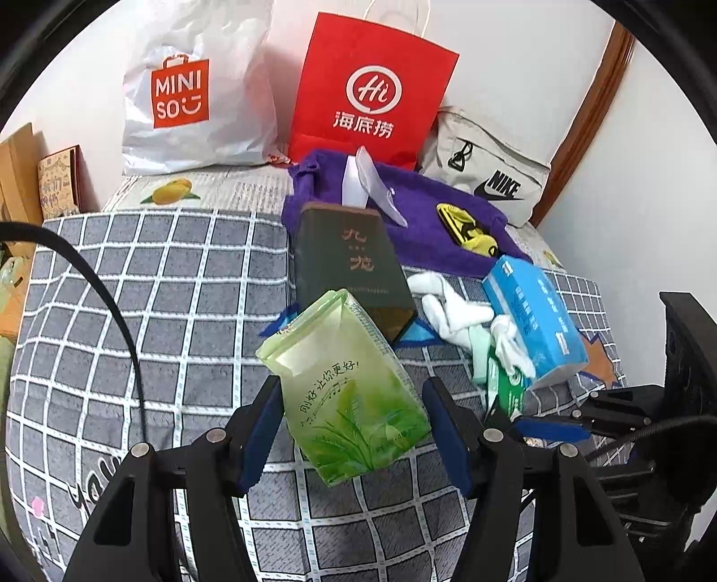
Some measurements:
Comparing the green tissue pack seen at (345, 389) and the grey checked bedspread seen at (157, 291), the more distant object is the grey checked bedspread.
Comparing the dark green box seen at (350, 268) and the green-and-white tissue pack seen at (503, 384), the more distant object is the green-and-white tissue pack.
Comparing pixel (574, 264) and pixel (129, 298), the more distant object is pixel (574, 264).
Comparing the blue tissue pack seen at (533, 313) and the red paper bag seen at (371, 90), the more distant object is the red paper bag.
Comparing the beige Nike bag seen at (488, 175) and pixel (423, 84), the more distant object is the beige Nike bag seen at (488, 175).
Comparing the purple towel seen at (426, 215) and pixel (187, 121), the more distant object is the purple towel seen at (426, 215).
The real-world distance between the green-and-white tissue pack seen at (503, 384) and the green tissue pack seen at (345, 389) is approximately 7.7 inches.
The direct distance between the beige Nike bag seen at (488, 175) and the grey checked bedspread seen at (157, 291) works out to 21.5 inches.
